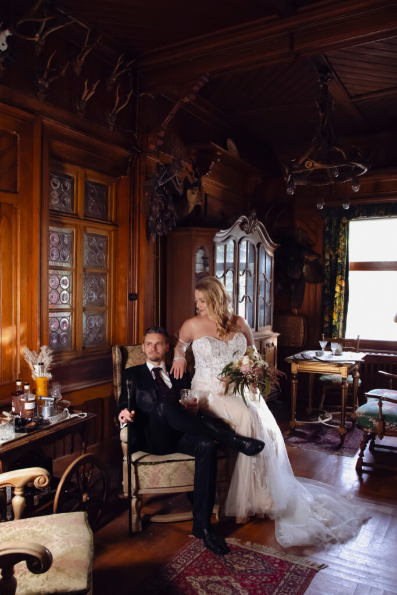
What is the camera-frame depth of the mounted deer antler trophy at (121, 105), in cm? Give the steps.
Edge pixels: (127, 93), (112, 129)
True span across the view ~ 32.6 cm
Span in pixels = sqrt((127 - 112)**2 + (129 - 93)**2) = 39 px
Focal length ~ 460 px
Depth = focal length * true span / span in pixels = 460 * 32.6 / 39 = 384.5 cm
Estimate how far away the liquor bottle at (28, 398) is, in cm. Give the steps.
Edge pixels: (26, 382), (28, 417)
True span across the view ~ 21.5 cm
Span in pixels = sqrt((28 - 26)**2 + (417 - 382)**2) = 35 px
Depth = focal length * true span / span in pixels = 460 * 21.5 / 35 = 282.6 cm
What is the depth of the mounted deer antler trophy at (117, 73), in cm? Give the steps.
Edge pixels: (124, 55), (107, 89)
True span across the view ~ 31.9 cm
Span in pixels = sqrt((124 - 107)**2 + (89 - 55)**2) = 38 px
Depth = focal length * true span / span in pixels = 460 * 31.9 / 38 = 386.2 cm
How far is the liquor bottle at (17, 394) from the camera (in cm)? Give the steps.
Edge pixels: (20, 378), (13, 414)
True span across the view ~ 22.8 cm
Span in pixels = sqrt((20 - 13)**2 + (414 - 378)**2) = 37 px
Depth = focal length * true span / span in pixels = 460 * 22.8 / 37 = 283.5 cm
